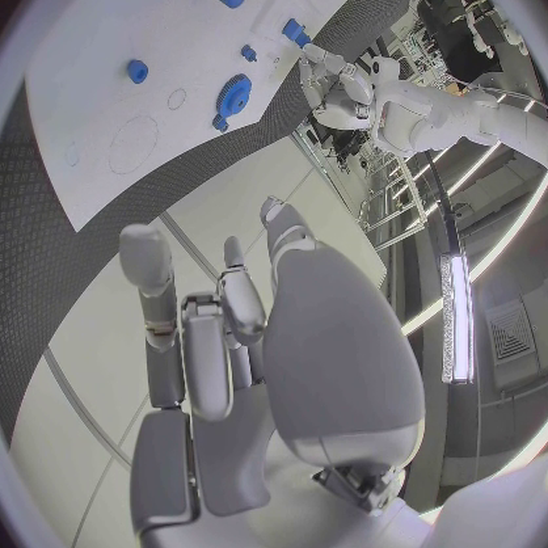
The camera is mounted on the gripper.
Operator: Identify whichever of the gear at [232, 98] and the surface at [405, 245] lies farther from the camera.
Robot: The surface at [405, 245].
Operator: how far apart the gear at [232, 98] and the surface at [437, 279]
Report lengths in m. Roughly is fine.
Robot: 3.02 m.
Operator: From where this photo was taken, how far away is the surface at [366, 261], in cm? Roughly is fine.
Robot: 132 cm.
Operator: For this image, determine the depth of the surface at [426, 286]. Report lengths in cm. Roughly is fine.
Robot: 206 cm.
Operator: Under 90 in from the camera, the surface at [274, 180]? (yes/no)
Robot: Yes.
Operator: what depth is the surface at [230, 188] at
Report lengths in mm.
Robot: 993 mm.
